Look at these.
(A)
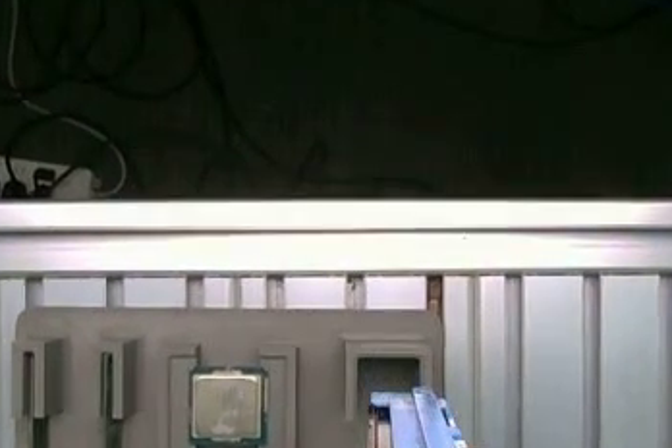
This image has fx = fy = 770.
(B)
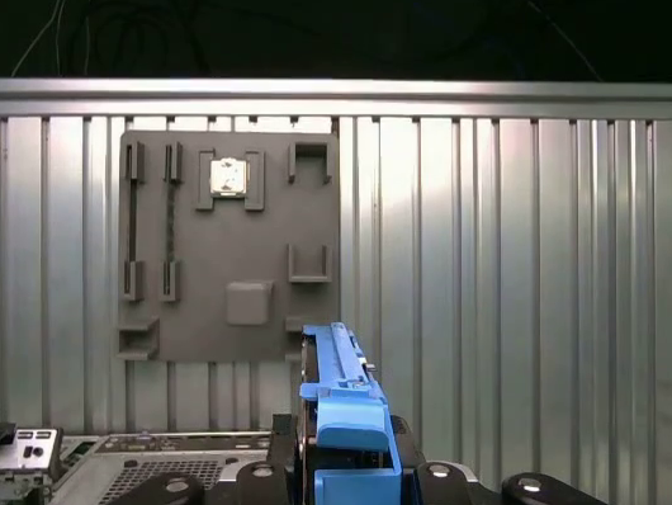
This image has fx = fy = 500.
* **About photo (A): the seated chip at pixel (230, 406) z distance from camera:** 14.1 inches
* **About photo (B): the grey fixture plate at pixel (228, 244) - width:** 8.0 inches
